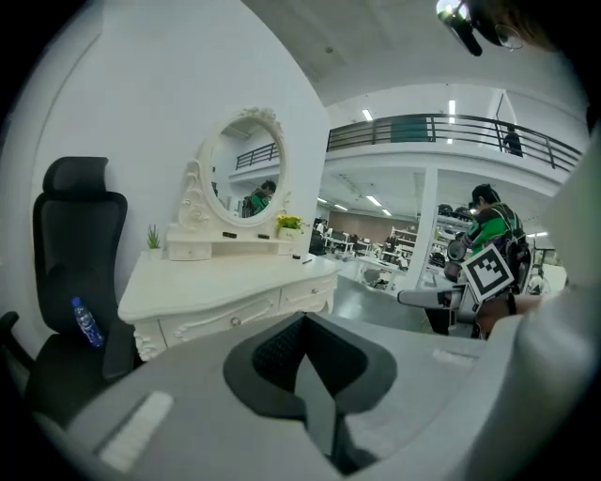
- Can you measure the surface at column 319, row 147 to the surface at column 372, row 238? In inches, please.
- The real-world distance between the surface at column 319, row 147 and the surface at column 372, row 238 is approximately 175.7 in.
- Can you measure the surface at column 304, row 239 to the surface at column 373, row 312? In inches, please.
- The real-world distance between the surface at column 304, row 239 and the surface at column 373, row 312 is approximately 64.3 in.
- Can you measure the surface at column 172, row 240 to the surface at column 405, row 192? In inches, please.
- The real-world distance between the surface at column 172, row 240 and the surface at column 405, row 192 is approximately 196.0 in.
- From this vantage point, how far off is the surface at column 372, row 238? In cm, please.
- The surface at column 372, row 238 sits 479.0 cm from the camera.
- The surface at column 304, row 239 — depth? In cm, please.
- The distance between the lens and the surface at column 304, row 239 is 120.7 cm.
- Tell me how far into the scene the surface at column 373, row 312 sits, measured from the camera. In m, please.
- The surface at column 373, row 312 lies at roughly 1.845 m from the camera.
